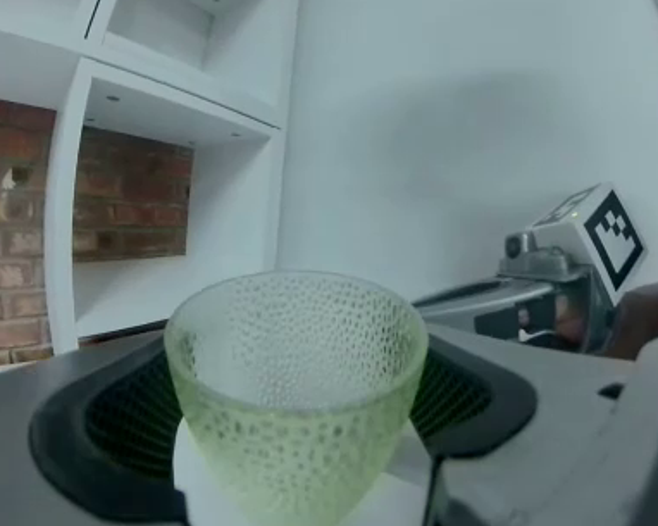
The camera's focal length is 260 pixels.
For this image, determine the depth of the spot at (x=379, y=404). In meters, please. ~0.073 meters.
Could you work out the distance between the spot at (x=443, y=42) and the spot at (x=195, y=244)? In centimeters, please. ~63.7 centimeters.
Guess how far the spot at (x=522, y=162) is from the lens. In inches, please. ~14.5 inches.
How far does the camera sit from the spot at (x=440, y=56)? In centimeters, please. ~38.8 centimeters.
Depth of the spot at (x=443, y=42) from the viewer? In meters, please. ~0.377 meters.
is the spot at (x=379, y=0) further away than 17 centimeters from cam Yep.
